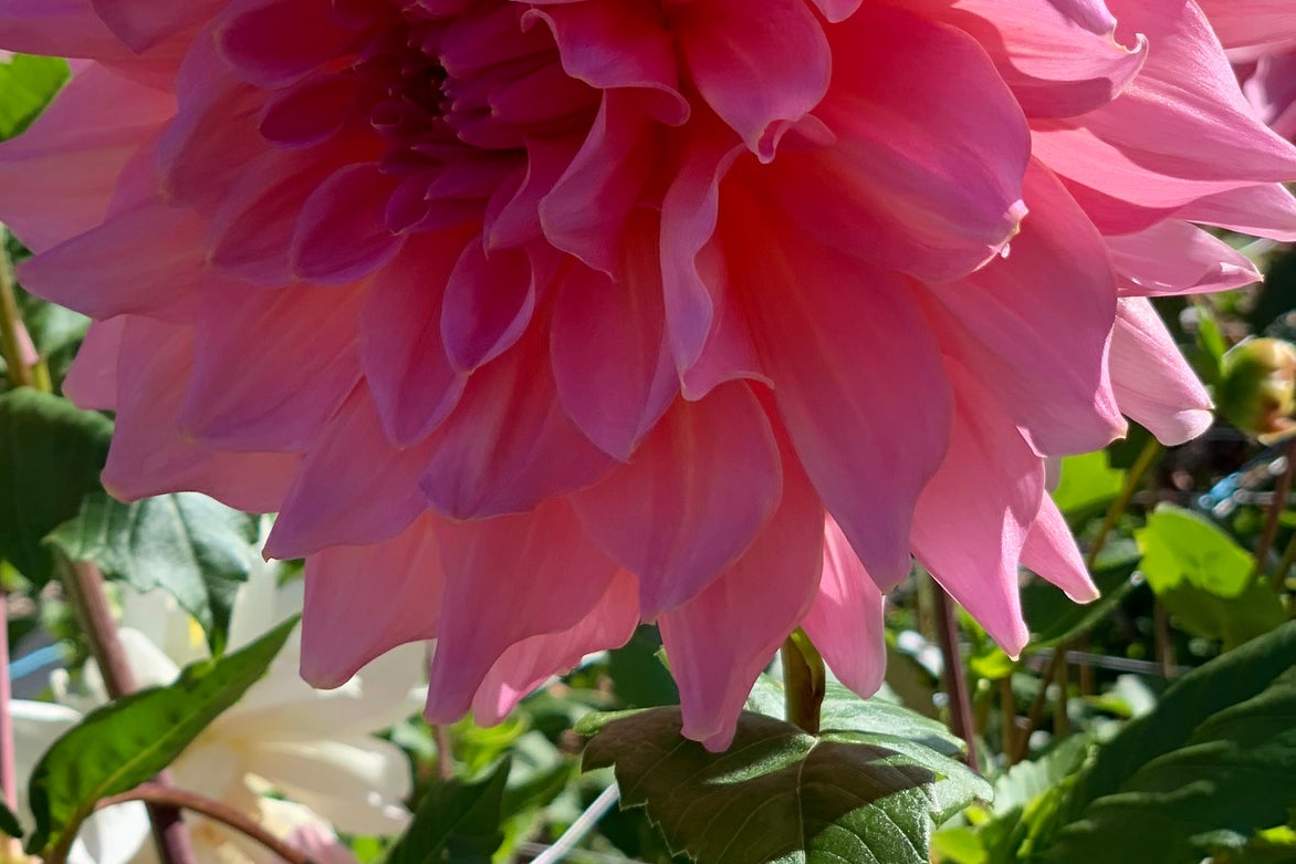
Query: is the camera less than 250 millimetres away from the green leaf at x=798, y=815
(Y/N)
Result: N
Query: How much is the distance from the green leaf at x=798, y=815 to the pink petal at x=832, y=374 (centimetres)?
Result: 7.3 centimetres
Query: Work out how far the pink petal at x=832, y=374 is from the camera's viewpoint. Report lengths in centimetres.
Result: 44.3 centimetres
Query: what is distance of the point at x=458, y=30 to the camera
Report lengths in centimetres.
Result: 46.1 centimetres
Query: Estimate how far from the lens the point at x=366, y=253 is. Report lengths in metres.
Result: 0.465 metres
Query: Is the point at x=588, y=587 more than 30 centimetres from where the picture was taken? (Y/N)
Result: Y
